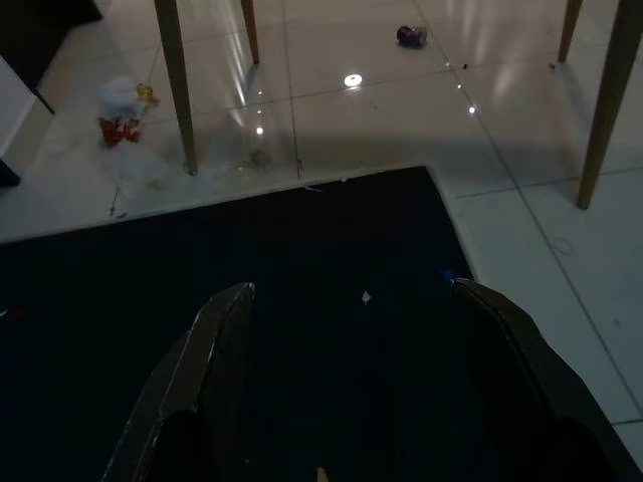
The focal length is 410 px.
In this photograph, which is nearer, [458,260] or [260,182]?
[458,260]

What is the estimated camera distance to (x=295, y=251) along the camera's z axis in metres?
0.976

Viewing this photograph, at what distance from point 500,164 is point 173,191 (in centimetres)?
89.4

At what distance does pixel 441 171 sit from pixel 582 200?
1.079 ft

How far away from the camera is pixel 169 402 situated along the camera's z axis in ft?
0.218

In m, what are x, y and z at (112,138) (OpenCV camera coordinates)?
(-0.671, -0.322, 1.304)

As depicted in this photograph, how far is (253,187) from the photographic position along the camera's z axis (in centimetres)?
112.6

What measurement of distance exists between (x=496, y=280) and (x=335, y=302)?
35.1 cm

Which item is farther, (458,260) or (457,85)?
(457,85)

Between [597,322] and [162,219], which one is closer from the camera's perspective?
[597,322]

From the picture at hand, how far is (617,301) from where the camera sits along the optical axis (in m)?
0.818

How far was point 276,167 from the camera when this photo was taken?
1161 mm

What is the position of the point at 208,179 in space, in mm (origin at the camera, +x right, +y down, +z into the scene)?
(-323, -169, 1168)

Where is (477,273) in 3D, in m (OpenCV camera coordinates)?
(0.341, 0.078, 0.889)

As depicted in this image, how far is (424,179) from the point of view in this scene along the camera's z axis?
1.062m

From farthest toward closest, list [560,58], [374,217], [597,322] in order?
[560,58] > [374,217] > [597,322]

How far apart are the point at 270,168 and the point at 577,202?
30.82 inches

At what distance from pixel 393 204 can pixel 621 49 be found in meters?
0.529

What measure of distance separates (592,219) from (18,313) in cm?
136.5

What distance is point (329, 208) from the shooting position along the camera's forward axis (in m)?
1.043

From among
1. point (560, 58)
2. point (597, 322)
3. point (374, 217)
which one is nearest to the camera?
point (597, 322)

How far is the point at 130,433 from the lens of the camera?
6.5 centimetres

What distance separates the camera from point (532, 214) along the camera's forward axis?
3.143ft
